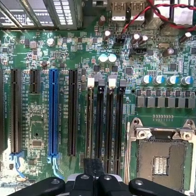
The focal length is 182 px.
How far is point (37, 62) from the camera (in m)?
0.192
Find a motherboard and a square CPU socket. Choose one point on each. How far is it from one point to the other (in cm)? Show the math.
Motherboard: at (41, 59), depth ~ 19.1 cm
Square CPU socket: at (160, 161), depth ~ 19.3 cm
Offset in the image plane ~ 16.7 cm
Depth offset = 19.3 - 19.1 = 0.2 cm
Distance = sqrt(offset in the image plane**2 + depth offset**2) = sqrt(16.7**2 + 0.2**2) = 16.7 cm
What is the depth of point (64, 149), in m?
0.197
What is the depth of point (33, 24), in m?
0.187
